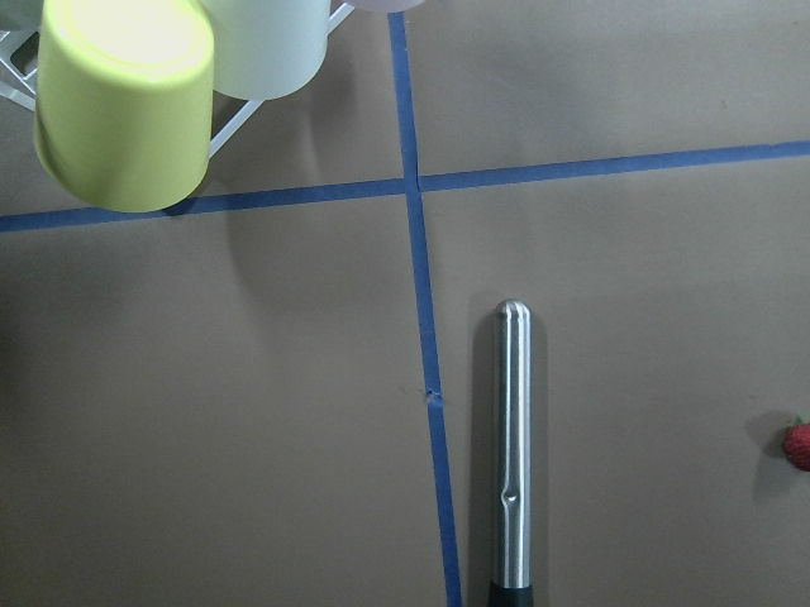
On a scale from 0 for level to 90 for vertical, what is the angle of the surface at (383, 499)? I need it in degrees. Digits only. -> 0
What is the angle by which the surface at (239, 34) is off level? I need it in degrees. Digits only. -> 69
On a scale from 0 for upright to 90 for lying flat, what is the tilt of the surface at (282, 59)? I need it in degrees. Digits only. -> 14
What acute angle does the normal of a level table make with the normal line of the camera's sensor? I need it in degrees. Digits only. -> 3
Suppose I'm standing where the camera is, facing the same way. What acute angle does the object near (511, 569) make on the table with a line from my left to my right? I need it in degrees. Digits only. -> 90
